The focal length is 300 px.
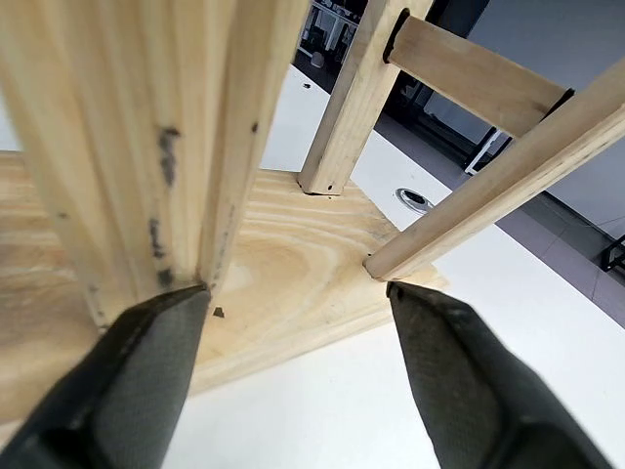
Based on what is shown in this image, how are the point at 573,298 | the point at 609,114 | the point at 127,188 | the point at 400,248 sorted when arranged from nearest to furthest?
the point at 127,188, the point at 609,114, the point at 400,248, the point at 573,298

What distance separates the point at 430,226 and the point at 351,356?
8.8 centimetres

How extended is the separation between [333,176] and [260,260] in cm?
11.1

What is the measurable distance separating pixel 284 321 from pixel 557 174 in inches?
5.81

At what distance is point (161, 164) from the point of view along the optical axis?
70 mm

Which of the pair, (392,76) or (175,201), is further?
(392,76)

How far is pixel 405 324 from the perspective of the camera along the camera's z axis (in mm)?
91

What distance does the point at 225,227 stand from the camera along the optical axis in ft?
0.30

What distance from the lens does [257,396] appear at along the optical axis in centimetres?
13.6

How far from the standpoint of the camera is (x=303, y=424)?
0.440 feet

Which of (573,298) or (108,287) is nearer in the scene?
(108,287)

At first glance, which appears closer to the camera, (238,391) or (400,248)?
(238,391)

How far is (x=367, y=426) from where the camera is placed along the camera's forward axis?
14.5 centimetres

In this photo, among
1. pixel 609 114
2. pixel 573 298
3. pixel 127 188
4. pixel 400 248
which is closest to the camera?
pixel 127 188

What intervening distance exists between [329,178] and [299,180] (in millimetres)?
28

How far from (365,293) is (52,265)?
0.556 feet

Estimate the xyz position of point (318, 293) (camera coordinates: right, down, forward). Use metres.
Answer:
(0.006, 0.023, 0.184)

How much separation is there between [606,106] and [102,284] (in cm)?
18.6

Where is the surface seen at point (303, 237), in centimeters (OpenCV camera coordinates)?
(-0.5, -1.3, 21.7)

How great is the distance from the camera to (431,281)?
24.2 centimetres

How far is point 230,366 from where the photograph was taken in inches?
5.48

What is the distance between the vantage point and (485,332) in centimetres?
6.4

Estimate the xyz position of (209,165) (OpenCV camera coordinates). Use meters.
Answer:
(-0.025, -0.023, 0.075)
